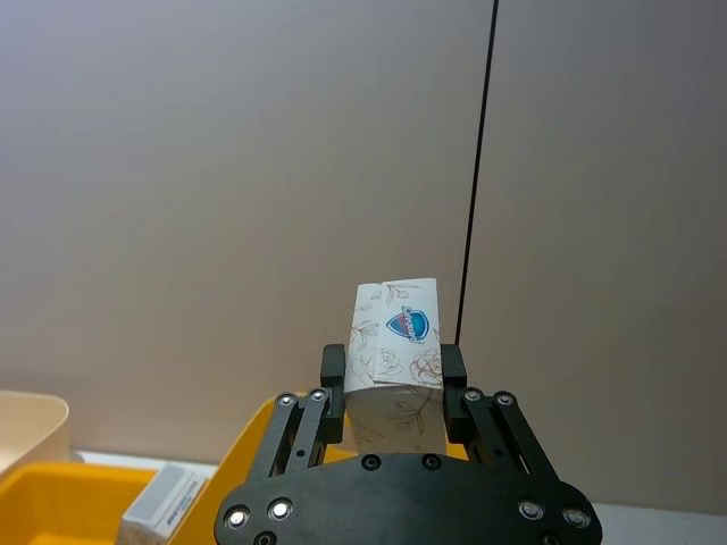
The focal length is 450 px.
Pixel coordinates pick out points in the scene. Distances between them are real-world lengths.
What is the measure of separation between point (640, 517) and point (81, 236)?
0.65 m

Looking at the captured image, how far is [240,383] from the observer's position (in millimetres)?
483

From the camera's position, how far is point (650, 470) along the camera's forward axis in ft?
1.53

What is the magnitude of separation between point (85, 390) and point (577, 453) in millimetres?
546

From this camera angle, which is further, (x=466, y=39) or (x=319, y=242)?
(x=319, y=242)

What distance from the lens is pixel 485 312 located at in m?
0.44

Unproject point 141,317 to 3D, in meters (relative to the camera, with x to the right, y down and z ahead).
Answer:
(-0.238, 0.048, 0.472)

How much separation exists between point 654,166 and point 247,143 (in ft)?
1.21

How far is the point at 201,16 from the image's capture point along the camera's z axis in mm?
391

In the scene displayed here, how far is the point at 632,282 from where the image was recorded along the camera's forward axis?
0.42 m

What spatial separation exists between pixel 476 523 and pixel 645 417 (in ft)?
1.47

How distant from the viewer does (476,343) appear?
44.9cm

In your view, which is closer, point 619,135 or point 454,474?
point 454,474

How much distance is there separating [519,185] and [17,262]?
516mm

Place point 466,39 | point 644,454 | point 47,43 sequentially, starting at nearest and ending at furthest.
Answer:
1. point 466,39
2. point 47,43
3. point 644,454

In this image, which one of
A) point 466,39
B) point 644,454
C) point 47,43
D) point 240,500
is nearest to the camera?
point 240,500

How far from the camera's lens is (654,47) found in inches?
14.52

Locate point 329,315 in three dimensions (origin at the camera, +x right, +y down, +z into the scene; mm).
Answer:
(-36, 43, 455)

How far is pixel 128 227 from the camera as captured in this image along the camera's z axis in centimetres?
44.7

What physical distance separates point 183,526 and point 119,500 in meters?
0.14

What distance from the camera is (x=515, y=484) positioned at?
110 millimetres

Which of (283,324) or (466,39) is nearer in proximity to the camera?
(466,39)

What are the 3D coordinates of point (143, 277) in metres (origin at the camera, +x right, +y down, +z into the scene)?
(-0.230, 0.005, 0.460)
